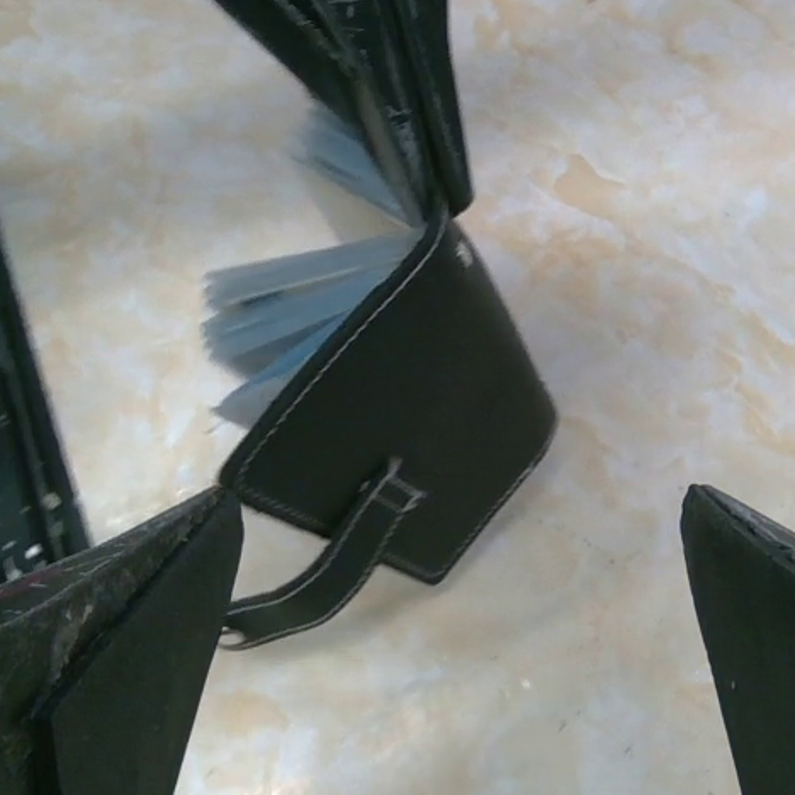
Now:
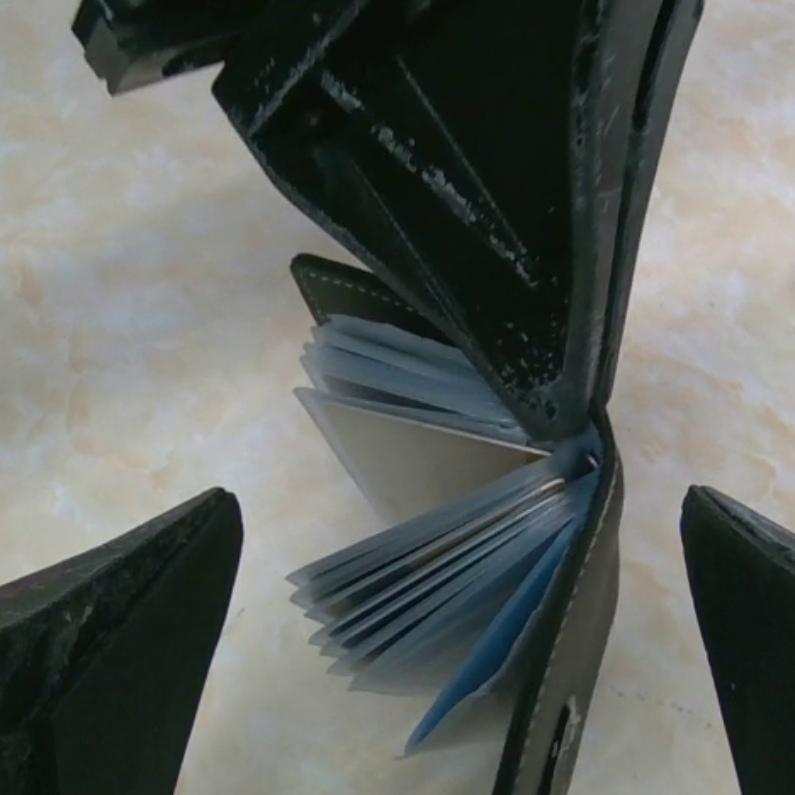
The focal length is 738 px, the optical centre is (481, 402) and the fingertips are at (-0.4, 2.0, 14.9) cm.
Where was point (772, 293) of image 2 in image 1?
[793, 211]
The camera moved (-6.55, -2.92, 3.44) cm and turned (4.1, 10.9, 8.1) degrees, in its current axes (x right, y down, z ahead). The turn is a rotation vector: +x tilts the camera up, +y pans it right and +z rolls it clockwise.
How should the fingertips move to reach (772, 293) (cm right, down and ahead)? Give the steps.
Match in image 1: (793, 211)
Lens distortion: small
Without the rotation = (793, 211) rotated by (-4.1, -10.9, -8.1) degrees = (611, 246)
Disparity in x = 611 − 772 = -161 px
Pixels from centre = 611 − 481 = 130 px
Depth = (focal length × move right − pixels from centre × move ahead) / disparity = (738 × (-6.55) − 130 × 3.44) / (-161) = (-4833.9 − 447.2) / (-161) = -5281.1 / (-161) = 32.8 cm
Right of the camera = (x − centre x) × depth / focal length = (772 − 481) × 32.8 / 738 = 12.9 cm
Down from the camera = (y − centre y) × depth / focal length = (293 − 402) × 32.8 / 738 = -4.8 cm
Offset = (right, down, depth) − fingertips = (12.9, -4.8, 32.8) − (-0.4, 2.0, 14.9) = (13.3, -6.8, 17.9) cm
If I closed now, would that point be between the fingertips? no
